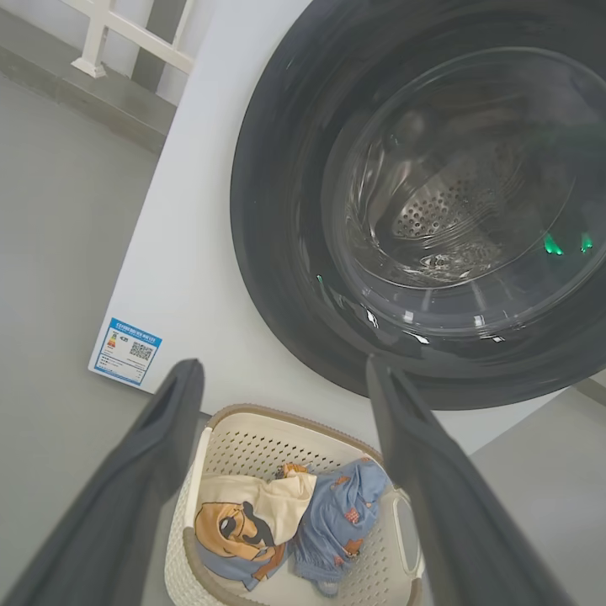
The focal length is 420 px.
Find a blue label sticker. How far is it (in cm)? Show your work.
Pixel: (130, 346)
Edges: (103, 343), (150, 363)
Size in pixels = √((150 - 103)² + (363 - 343)²) = 51 px
Physical size ≈ 6.4 cm
Depth = focal length · physical size / size in pixels = 420 · 6.4 / 51 = 52.7 cm
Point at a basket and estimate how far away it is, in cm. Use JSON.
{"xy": [257, 438], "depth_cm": 54.1}
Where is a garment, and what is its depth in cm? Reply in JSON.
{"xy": [343, 507], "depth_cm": 50.5}
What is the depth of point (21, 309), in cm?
59.4
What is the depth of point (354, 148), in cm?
38.5
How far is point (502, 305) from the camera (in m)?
0.491
